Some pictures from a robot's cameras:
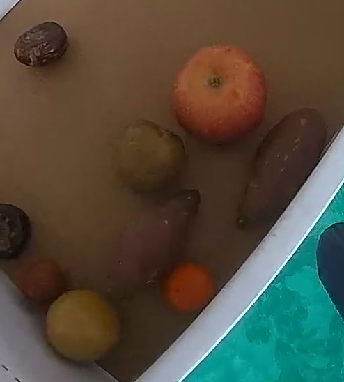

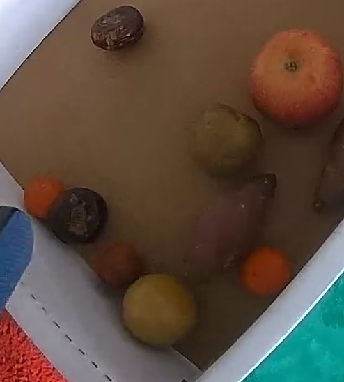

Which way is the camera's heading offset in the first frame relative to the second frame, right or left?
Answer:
right
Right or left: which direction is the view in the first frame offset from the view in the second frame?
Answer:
right
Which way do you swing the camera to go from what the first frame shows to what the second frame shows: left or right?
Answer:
left
